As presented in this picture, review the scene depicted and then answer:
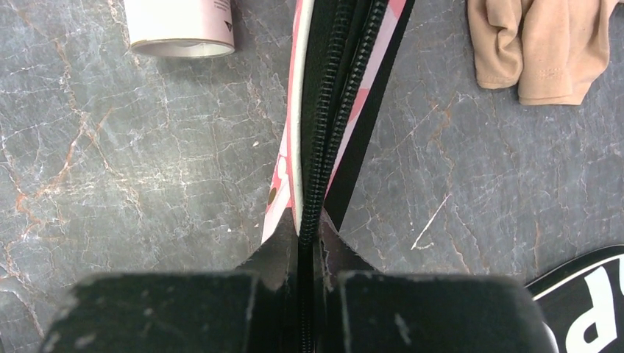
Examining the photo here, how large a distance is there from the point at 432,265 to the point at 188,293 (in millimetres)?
339

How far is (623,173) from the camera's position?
1.172ft

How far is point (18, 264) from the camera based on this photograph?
0.252 metres

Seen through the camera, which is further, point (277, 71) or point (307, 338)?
point (277, 71)

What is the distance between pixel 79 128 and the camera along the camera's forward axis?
24.1cm

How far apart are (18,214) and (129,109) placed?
0.119 metres

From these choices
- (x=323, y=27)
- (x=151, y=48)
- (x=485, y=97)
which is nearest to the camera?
(x=323, y=27)

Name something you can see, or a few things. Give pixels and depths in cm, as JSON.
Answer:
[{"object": "pink cover", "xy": [318, 110], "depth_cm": 9.5}]

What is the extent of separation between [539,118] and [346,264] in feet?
1.108

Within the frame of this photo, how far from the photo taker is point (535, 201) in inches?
13.42

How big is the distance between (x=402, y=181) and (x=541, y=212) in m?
0.174

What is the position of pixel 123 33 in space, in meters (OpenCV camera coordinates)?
(-0.139, -0.107, 0.234)

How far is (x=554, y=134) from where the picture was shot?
1.076 feet

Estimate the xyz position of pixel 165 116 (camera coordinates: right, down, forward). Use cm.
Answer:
(-11.5, -4.9, 25.2)

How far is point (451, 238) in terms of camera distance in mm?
329

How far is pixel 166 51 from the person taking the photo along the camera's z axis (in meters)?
0.233

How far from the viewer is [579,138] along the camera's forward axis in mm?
336

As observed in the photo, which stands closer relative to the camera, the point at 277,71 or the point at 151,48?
the point at 151,48
